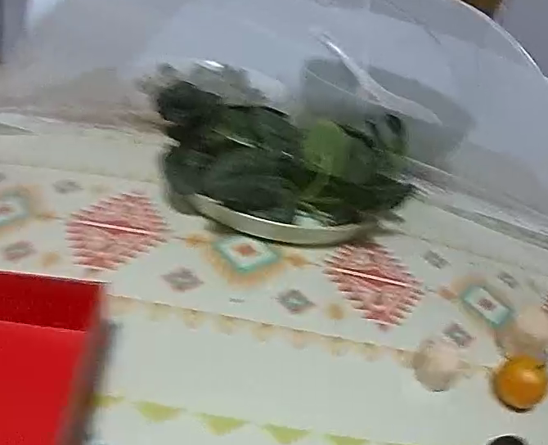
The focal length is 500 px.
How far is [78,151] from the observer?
0.432 metres

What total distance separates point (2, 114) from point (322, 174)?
1.073ft

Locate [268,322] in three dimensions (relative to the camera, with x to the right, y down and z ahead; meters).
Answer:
(-0.003, 0.058, 0.290)

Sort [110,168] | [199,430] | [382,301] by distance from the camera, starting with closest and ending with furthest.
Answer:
[199,430] < [382,301] < [110,168]

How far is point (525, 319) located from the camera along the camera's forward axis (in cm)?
29.9

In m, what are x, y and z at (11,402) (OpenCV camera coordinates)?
(-0.126, 0.078, 0.203)

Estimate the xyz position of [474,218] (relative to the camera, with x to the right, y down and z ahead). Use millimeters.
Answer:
(198, -11, 475)

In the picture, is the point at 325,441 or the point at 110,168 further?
the point at 110,168

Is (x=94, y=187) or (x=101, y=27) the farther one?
(x=101, y=27)

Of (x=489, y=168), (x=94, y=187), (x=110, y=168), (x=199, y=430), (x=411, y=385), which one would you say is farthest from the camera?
(x=489, y=168)

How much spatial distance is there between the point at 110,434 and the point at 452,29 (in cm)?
52.3

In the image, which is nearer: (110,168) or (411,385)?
(411,385)

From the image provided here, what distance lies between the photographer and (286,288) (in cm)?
32.1

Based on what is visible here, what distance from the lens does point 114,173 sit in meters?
0.406

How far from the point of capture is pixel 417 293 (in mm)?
348

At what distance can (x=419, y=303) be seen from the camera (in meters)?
0.339

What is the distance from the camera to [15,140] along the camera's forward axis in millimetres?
438

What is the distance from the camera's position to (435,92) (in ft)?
1.732

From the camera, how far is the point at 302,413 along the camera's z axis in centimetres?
23.6

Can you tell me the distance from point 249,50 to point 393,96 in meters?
0.168

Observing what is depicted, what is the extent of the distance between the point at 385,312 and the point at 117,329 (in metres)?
0.170

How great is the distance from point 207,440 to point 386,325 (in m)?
0.146

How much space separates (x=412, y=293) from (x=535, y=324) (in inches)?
3.56
